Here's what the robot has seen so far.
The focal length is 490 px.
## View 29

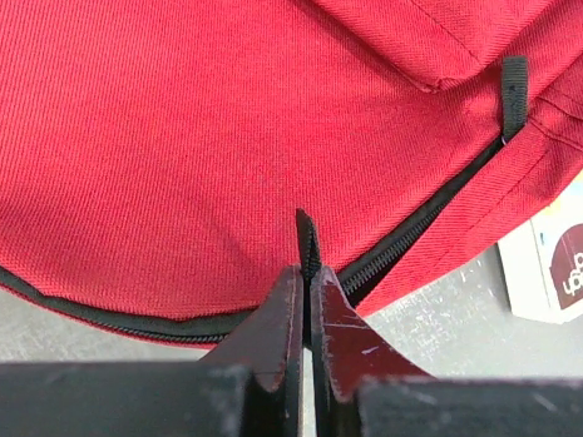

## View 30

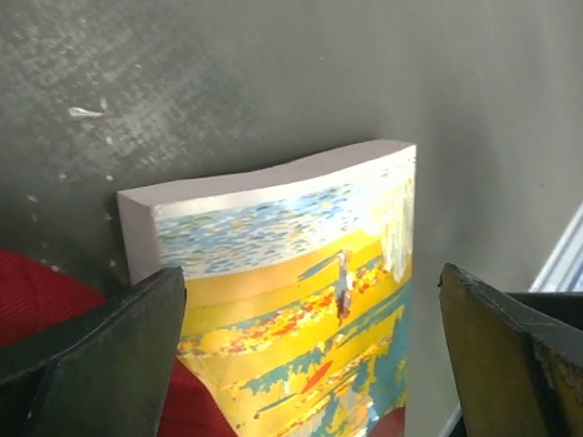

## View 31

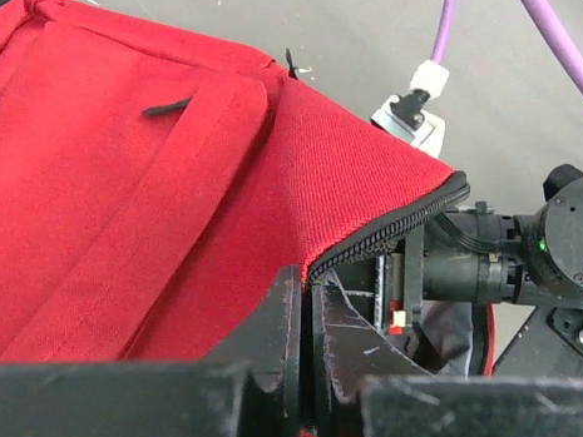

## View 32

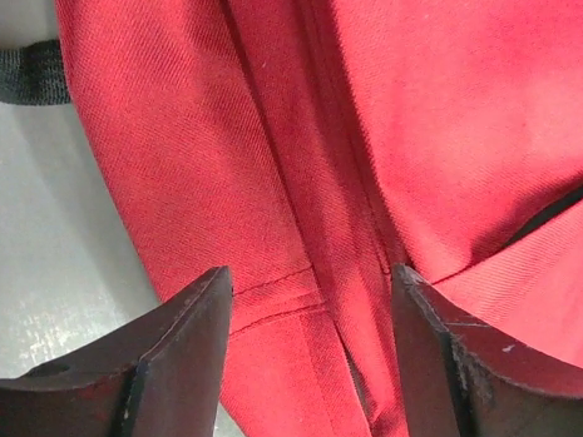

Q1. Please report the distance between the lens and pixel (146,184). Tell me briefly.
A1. Somewhere near 19.4 cm.

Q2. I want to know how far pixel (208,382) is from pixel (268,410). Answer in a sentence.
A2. That's roughly 11.3 cm.

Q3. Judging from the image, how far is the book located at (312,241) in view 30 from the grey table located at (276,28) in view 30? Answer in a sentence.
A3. I get 8.1 cm.

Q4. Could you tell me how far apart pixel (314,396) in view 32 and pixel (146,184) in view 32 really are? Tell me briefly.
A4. Estimated: 12.1 cm.

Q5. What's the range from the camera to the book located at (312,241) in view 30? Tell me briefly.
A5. Looks like 17.4 cm.

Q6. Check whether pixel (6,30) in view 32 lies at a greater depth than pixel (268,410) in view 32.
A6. No

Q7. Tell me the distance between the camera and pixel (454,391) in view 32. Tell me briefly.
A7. 8.1 cm from the camera.

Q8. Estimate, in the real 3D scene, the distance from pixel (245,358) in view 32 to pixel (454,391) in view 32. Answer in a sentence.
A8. It's about 14.4 cm.

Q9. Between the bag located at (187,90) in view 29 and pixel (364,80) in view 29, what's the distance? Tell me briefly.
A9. Estimated: 7.0 cm.

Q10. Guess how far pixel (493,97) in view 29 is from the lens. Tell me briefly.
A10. Close to 20.5 cm.

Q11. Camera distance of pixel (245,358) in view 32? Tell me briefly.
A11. Roughly 21.3 cm.

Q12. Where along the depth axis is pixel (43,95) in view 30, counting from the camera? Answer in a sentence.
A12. I'd say 14.0 cm.

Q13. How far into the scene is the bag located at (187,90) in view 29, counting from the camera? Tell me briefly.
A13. Roughly 18.5 cm.

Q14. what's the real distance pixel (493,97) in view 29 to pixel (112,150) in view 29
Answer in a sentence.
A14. The distance is about 15.5 cm.

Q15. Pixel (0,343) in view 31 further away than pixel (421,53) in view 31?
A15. No

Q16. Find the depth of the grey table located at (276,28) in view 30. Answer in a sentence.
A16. Its depth is about 18.4 cm.

